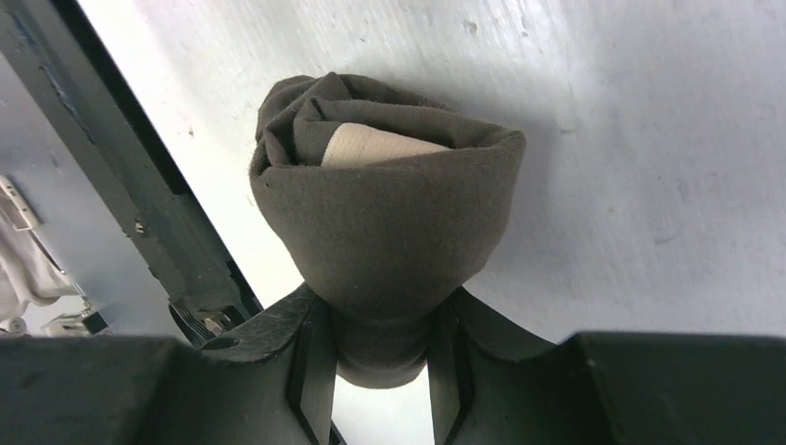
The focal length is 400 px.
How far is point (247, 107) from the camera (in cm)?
18.0
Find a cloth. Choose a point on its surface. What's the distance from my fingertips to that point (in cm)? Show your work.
Where the fingertips would meet: at (381, 271), depth ≈ 14.9 cm
Cloth: at (388, 222), depth ≈ 8.3 cm
Forward = object depth − fingertip depth = 8.3 − 14.9 = -6.6 cm
Right of the fingertips ≈ 0.3 cm
Down from the fingertips ≈ -1.8 cm
Total distance = √(forward² + right² + down²) = √((-6.6)² + 0.3² + (-1.8)²) = 6.8 cm
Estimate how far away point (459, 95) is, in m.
0.121
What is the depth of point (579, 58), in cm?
9.8
